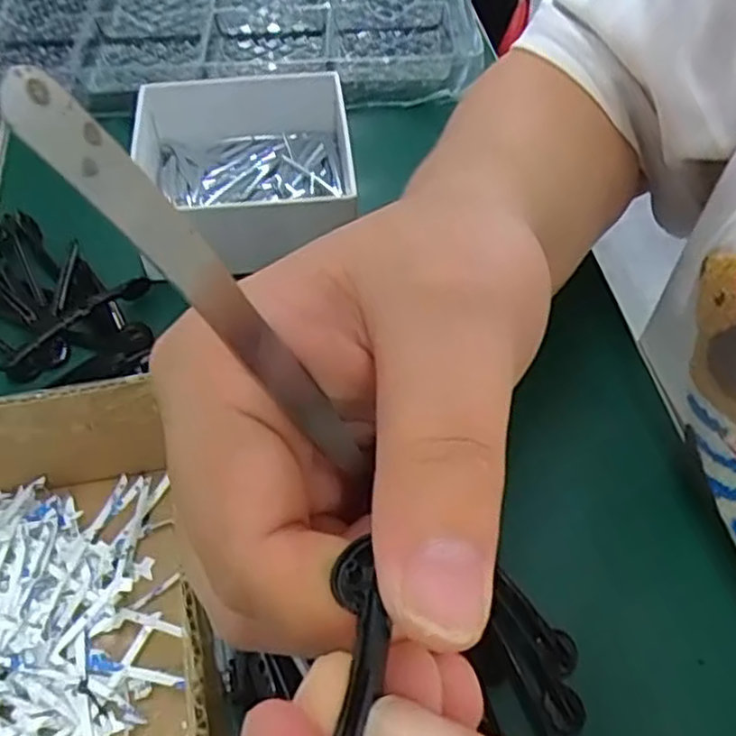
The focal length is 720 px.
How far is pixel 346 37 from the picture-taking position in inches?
16.88

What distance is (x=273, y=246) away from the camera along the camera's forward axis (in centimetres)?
34.3

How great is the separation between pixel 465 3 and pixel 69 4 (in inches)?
9.95

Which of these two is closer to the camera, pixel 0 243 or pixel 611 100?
pixel 611 100

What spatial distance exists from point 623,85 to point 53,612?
0.278m

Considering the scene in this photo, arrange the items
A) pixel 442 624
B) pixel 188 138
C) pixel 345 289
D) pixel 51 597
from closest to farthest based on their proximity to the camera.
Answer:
pixel 442 624
pixel 345 289
pixel 51 597
pixel 188 138

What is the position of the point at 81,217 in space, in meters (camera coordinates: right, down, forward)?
(-0.194, -0.102, 0.489)

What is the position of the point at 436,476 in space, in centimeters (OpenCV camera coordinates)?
(1.0, 1.6, 10.4)

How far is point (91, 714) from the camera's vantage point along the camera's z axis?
0.767 feet

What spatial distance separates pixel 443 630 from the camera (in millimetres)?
96

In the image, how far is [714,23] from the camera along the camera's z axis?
23.9 cm

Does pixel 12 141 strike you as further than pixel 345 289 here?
Yes

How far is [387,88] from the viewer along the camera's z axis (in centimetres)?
39.7

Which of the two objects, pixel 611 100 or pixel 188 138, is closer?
pixel 611 100

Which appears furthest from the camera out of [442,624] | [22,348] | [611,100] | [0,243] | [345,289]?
[0,243]

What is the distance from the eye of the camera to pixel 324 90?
15.13 inches

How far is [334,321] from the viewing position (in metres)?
0.130

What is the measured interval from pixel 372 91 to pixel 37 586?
29.4 cm

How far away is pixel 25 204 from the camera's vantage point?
47.5 centimetres

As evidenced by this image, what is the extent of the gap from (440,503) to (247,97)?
0.332 m

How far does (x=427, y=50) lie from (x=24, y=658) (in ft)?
1.200

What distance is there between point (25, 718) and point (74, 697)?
0.048ft

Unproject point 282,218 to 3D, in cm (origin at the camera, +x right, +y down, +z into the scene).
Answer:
(-3.9, -6.8, 32.8)
